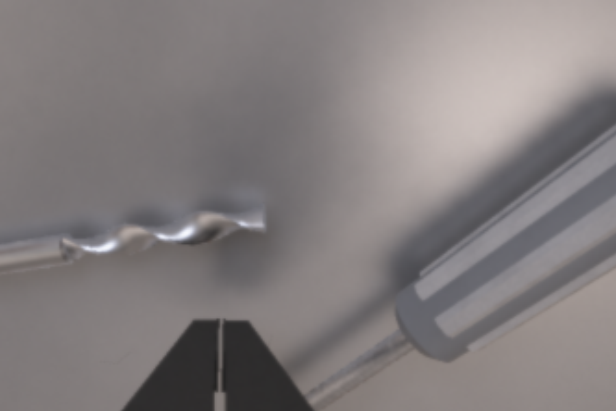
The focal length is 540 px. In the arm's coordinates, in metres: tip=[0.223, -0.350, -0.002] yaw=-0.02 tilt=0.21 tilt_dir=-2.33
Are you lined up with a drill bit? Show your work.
Drill bit: pixel (102, 243)
Where the gripper would land: (228, 305)
Offset right in the picture ≈ -0.033 m
Offset up in the picture ≈ 0.022 m
Picture right, in the arm's axes = (cos(yaw), sin(yaw)) = (cos(-0.02), sin(-0.02)) = (1.000, -0.020)
Picture up, in the arm's axes = (-sin(yaw), cos(yaw)) = (0.020, 1.000)
Move = offset right · picture right + offset up · picture up = -0.033 · (1.000, -0.020) + 0.022 · (0.020, 1.000) = (-0.033, 0.023) m
Target = tip + move = (0.223, -0.350) + (-0.033, 0.023) = (0.190, -0.327) m
Distance to move = √((-0.033)² + 0.023²) = 0.040 m
Lined up (within 0.02 m)? 0.040 ≥ 0.02, so no
